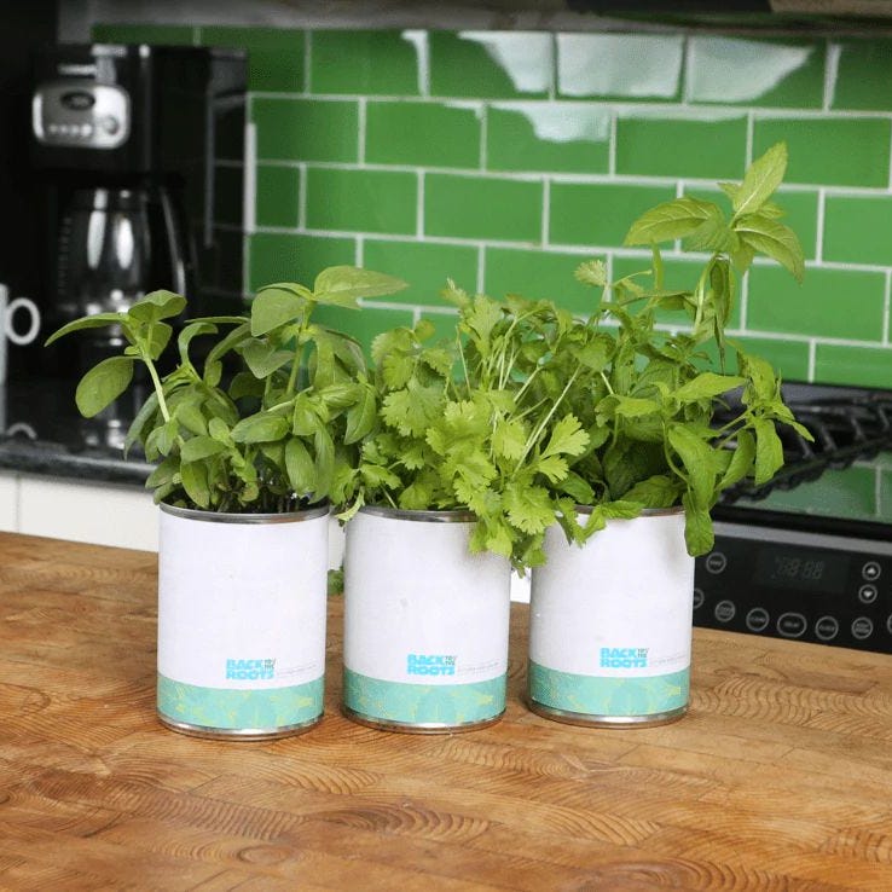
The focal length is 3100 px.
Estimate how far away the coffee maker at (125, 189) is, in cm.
307.9
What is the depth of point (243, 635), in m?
1.854
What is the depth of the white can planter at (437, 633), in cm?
186.9
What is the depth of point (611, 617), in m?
1.887
